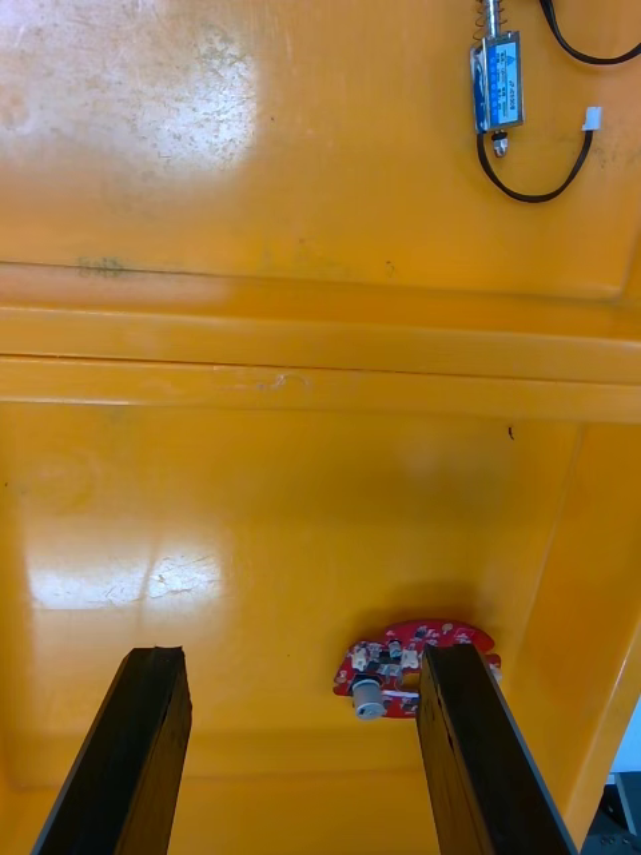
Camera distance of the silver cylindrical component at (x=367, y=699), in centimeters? 28.5 cm.
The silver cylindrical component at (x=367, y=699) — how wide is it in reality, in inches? 0.6 in.
